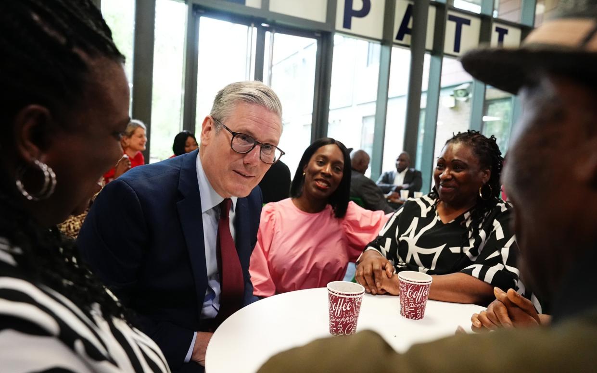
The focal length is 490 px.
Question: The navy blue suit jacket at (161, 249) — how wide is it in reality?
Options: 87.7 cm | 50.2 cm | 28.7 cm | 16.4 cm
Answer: 50.2 cm

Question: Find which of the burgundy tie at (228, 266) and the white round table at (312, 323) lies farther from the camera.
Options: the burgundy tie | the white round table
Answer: the burgundy tie

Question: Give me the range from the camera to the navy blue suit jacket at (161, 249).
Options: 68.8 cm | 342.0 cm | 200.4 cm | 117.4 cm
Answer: 117.4 cm

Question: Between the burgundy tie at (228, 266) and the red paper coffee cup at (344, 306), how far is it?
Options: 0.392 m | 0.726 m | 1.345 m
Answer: 0.392 m

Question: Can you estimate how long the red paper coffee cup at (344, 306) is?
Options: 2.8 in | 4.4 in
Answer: 4.4 in

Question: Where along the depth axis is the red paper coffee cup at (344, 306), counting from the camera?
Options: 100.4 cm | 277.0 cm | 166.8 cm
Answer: 100.4 cm

